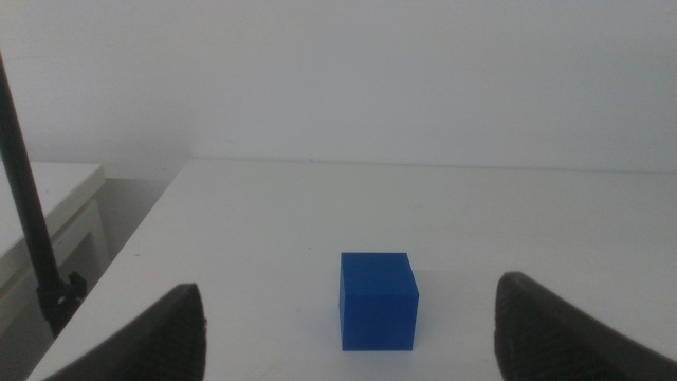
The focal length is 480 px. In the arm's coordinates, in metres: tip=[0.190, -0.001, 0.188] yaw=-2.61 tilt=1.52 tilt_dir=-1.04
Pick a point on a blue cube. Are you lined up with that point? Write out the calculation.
Blue cube: at (379, 300)
Going straight down, the gripper lands: below the image
Error right in the image ≈ 0.026 m
Error up in the image ≈ 0.163 m
Image right, in the arm's axes = (cos(yaw), sin(yaw)) = (cos(-2.61), sin(-2.61)) = (-0.862, -0.507)
Image up, in the arm's axes = (-sin(yaw), cos(yaw)) = (0.507, -0.862)
Move = error right × image right + error up × image up = 0.026 × (-0.862, -0.507) + 0.163 × (0.507, -0.862) = (0.060, -0.154) m
New position = tip + move = (0.190, -0.001) + (0.060, -0.154) = (0.250, -0.155) m
Distance to move = √(0.060² + (-0.154)²) = 0.165 m
Lined up (within 0.02 m)? 0.165 ≥ 0.02, so no
